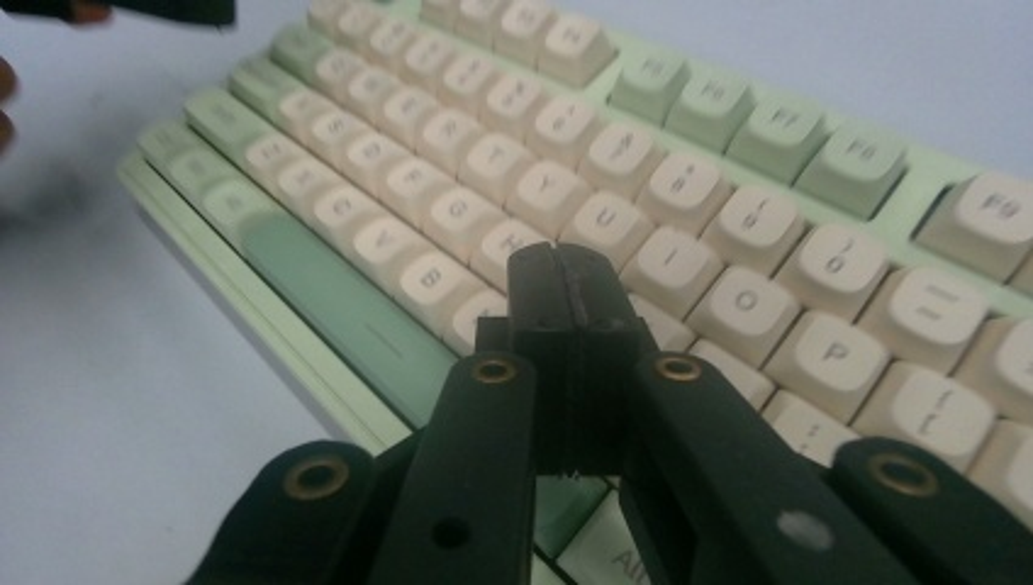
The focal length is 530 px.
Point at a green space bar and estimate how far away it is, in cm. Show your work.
Position in the image: (400, 359)
Edges: (325, 337), (374, 286)
Apparent span = sqrt((374 - 325)^2 + (337 - 286)^2) = 71 px
True span: about 1.7 cm
Distance = focal length * true span / apparent span = 530 * 1.7 / 71 = 12.7 cm
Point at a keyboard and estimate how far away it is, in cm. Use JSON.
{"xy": [439, 132], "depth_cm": 14.9}
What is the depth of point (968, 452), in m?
0.087
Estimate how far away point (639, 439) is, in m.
0.073
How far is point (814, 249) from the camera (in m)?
0.107
